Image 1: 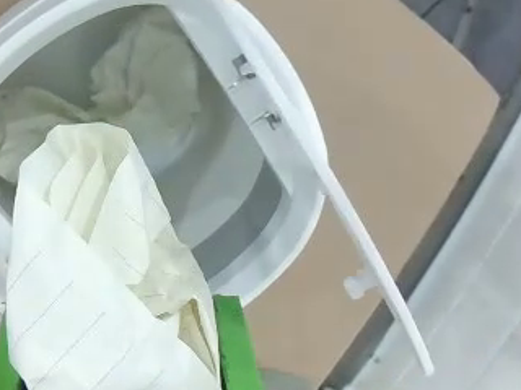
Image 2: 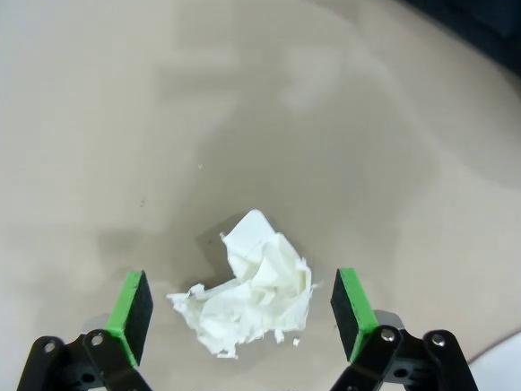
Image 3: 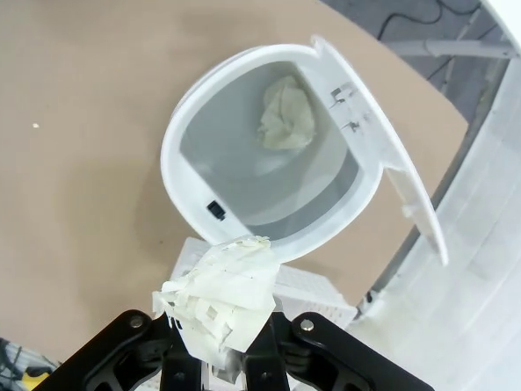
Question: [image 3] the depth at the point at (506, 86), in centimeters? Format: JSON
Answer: {"result_cm": 125.0}

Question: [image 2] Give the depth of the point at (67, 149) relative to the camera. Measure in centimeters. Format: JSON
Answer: {"result_cm": 13.8}

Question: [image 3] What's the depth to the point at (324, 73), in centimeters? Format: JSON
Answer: {"result_cm": 17.8}

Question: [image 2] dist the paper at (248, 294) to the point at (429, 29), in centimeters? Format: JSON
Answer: {"result_cm": 14.5}

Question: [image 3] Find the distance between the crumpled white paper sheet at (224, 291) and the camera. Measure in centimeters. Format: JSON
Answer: {"result_cm": 10.3}

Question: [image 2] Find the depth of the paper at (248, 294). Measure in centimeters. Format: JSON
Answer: {"result_cm": 13.9}

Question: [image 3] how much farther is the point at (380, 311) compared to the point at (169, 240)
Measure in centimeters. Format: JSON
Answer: {"result_cm": 120.5}

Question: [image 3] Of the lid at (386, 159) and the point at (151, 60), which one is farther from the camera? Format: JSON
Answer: {"result": "point at (151, 60)"}

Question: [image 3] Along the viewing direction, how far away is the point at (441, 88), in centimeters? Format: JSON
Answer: {"result_cm": 129.8}

